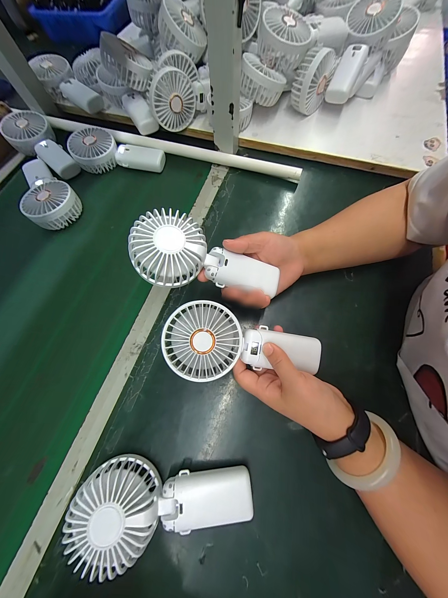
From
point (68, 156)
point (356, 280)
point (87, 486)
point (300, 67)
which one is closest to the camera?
point (87, 486)

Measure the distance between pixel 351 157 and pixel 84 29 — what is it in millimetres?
793

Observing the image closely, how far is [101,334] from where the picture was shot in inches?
12.96

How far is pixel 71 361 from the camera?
0.316 metres

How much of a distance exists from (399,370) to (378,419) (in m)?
0.100

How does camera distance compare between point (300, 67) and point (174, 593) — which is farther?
point (300, 67)

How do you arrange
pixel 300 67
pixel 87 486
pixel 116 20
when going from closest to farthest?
pixel 87 486 → pixel 300 67 → pixel 116 20

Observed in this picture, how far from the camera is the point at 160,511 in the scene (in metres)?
0.218

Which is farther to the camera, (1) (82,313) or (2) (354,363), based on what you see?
(1) (82,313)

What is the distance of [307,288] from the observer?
1.083ft

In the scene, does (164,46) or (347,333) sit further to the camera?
(164,46)

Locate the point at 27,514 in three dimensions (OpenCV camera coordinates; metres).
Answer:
(-0.231, 0.252, 0.245)

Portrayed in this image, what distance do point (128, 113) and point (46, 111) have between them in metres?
0.191

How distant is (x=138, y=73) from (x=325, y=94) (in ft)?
1.164

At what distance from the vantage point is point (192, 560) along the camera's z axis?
0.226 metres

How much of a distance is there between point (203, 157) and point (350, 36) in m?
0.349

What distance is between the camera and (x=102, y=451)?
254 millimetres

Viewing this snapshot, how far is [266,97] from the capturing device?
1.260 feet

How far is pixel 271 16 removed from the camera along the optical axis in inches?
13.25

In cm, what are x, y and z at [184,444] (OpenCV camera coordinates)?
(-5.0, 18.1, 26.0)

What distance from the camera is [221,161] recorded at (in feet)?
1.353

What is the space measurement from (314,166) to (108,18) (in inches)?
27.01

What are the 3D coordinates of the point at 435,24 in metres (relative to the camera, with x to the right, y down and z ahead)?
(0.605, -0.784, 0.597)
